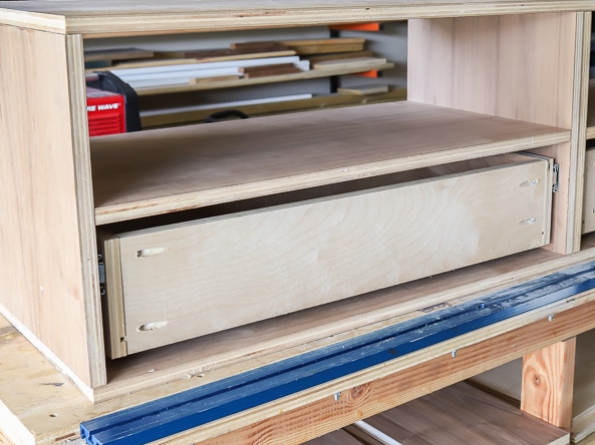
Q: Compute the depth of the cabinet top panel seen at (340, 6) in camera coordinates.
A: approximately 1.99 meters
